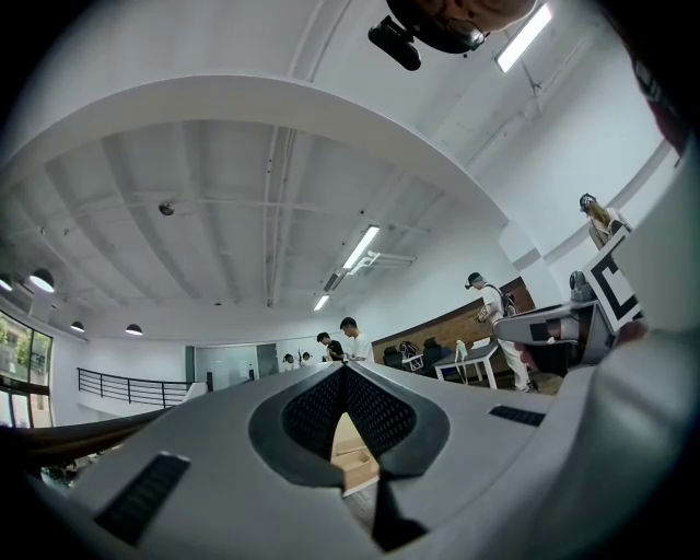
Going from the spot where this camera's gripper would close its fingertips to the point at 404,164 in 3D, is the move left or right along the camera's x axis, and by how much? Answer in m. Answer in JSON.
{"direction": "right", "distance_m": 0.374}

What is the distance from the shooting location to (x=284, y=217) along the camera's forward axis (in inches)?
94.38

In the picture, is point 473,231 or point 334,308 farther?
point 334,308

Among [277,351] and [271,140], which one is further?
[277,351]

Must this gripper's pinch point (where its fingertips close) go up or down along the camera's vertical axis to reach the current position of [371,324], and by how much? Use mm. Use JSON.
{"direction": "down", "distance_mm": 1296}

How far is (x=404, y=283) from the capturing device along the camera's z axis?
3.766 meters

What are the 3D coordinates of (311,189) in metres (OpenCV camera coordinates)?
(-0.487, -1.333, 2.209)

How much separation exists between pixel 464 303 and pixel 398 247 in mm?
1814

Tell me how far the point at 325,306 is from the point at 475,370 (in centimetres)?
504.9

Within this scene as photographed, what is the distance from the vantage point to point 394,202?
2499 millimetres

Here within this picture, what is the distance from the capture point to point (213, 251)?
2656 millimetres

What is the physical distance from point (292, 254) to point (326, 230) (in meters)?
0.966

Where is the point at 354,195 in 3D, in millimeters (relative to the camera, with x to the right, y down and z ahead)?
(166, -1364, 2447)

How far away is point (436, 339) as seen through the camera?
3.059 metres

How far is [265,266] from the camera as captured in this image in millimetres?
3346

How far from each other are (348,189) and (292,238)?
1.393 m

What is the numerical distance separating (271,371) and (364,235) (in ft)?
19.844

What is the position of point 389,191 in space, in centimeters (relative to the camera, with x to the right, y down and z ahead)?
(68.5, -134.0, 226.0)

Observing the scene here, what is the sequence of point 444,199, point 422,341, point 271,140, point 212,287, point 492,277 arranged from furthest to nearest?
point 212,287, point 422,341, point 444,199, point 492,277, point 271,140

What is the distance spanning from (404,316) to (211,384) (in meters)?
5.664

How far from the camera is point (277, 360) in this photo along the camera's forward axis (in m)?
5.787

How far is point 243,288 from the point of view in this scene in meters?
4.294

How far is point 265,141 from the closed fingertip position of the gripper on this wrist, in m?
2.334

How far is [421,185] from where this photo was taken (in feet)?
7.479

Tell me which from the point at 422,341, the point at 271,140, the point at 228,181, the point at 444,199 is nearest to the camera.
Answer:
the point at 271,140

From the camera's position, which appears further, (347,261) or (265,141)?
(347,261)

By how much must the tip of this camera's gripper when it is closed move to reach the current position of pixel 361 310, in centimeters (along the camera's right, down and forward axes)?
(55.3, 92.7, 526.2)
